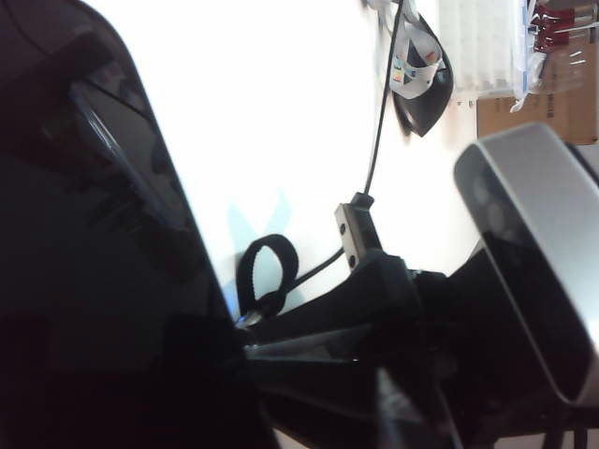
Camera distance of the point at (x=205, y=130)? 6.5 inches, roughly.
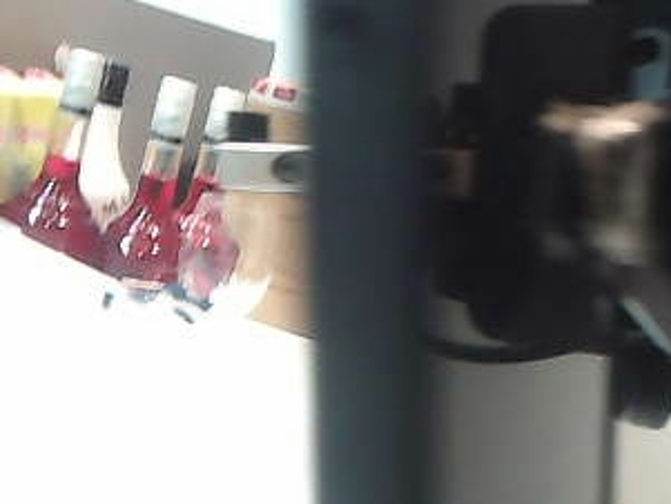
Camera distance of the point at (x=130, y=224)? 37.3 inches, roughly.
